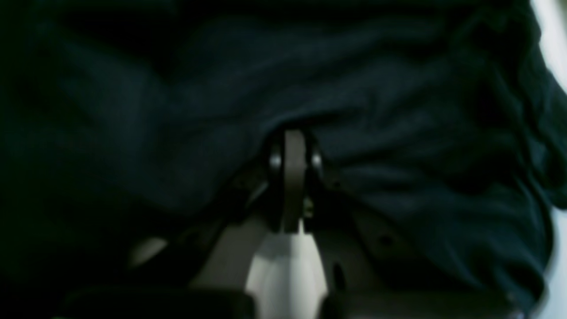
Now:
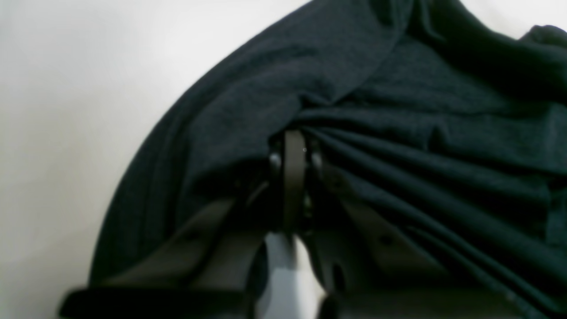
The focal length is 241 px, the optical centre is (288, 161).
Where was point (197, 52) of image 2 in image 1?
out of view
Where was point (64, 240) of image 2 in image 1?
out of view
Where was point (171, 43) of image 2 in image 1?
out of view
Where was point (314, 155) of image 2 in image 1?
on the gripper
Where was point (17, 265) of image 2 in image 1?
out of view
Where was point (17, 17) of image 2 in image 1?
out of view
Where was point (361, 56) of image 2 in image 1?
out of view
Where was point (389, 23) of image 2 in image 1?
out of view
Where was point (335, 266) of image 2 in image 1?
on the gripper
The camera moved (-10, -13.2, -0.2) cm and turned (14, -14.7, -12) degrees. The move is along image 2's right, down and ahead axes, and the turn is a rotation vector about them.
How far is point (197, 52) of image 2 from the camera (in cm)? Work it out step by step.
Same point in image 1: out of view, so can't triangulate
Depth ≈ 12.3 cm
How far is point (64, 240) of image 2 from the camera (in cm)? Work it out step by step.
Same point in image 1: out of view, so can't triangulate
Depth ≈ 9.5 cm
